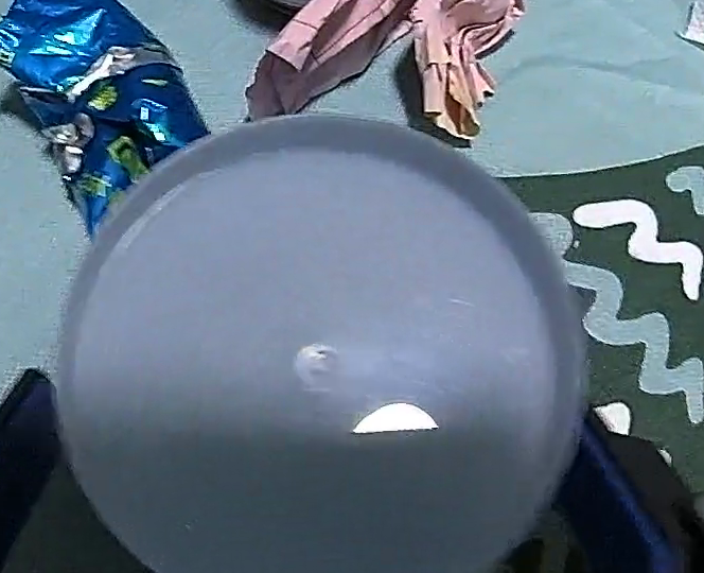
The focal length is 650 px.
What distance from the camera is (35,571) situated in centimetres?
11.6

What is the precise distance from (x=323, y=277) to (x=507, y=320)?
2.7 centimetres

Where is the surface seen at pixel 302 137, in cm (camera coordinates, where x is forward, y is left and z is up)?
(9.9, 0.7, 2.3)

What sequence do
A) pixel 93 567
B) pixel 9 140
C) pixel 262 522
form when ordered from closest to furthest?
pixel 262 522, pixel 93 567, pixel 9 140

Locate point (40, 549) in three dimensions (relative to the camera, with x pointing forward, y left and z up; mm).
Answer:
(117, 63, -56)

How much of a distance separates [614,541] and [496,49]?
0.126 m

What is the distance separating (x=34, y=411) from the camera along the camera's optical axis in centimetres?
9.7

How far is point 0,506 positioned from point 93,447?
0.065ft

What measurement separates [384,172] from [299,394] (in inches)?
1.38

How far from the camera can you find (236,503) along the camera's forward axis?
82 millimetres

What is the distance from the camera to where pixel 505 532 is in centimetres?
8.2

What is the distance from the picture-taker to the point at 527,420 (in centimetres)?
8.7

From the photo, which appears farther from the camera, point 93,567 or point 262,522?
point 93,567

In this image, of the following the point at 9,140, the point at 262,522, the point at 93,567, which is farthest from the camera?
the point at 9,140

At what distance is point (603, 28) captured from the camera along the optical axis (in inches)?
6.60

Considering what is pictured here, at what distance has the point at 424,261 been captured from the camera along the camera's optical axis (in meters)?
0.093

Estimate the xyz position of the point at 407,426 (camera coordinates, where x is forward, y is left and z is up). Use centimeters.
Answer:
(8.6, -0.8, -1.9)

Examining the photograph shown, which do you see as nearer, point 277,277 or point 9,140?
point 277,277

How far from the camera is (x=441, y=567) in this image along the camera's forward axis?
80 millimetres

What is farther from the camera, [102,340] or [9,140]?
[9,140]

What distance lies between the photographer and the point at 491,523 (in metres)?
0.082

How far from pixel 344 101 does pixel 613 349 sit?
8.6cm

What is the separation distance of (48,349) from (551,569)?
4.56 inches
